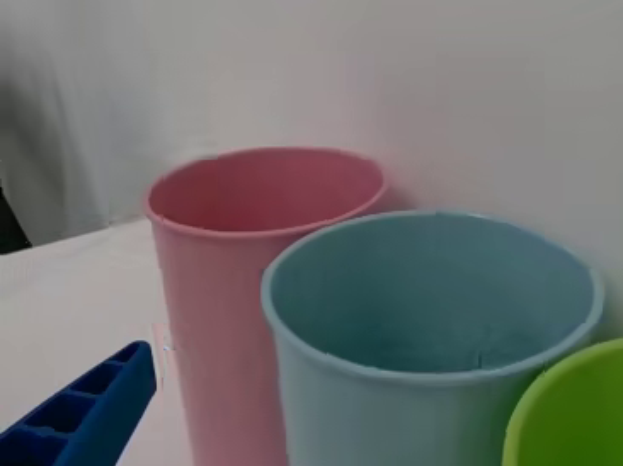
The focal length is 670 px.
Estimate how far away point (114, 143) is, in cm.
108.0
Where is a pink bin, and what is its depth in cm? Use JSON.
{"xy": [213, 237], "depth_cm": 38.1}
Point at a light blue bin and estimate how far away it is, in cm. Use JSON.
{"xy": [370, 332], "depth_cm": 40.9}
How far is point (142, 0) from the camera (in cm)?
84.1
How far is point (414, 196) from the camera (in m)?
0.482
